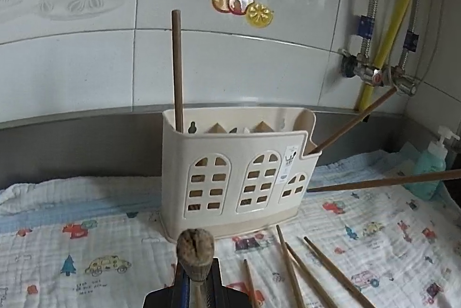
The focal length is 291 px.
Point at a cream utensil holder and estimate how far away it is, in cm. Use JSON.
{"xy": [238, 177], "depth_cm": 30.1}
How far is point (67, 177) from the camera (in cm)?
37.5
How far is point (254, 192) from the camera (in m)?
0.33
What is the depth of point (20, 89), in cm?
30.6
